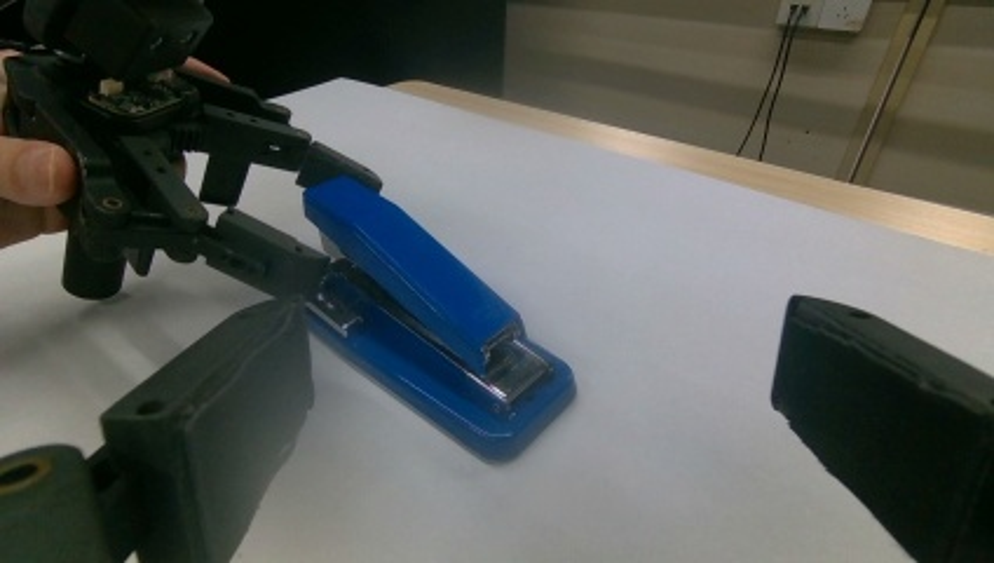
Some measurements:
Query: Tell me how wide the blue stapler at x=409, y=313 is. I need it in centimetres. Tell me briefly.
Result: For the blue stapler at x=409, y=313, the width is 5.8cm.
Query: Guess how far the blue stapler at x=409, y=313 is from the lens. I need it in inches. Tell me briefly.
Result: The blue stapler at x=409, y=313 lies at roughly 8.1in from the camera.
